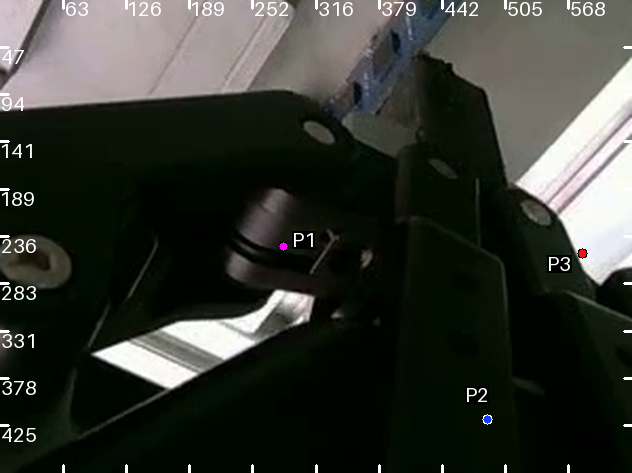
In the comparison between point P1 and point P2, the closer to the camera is point P2.
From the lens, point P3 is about 23.1 centimeters away.
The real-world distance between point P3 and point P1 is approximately 14.0 centimeters.
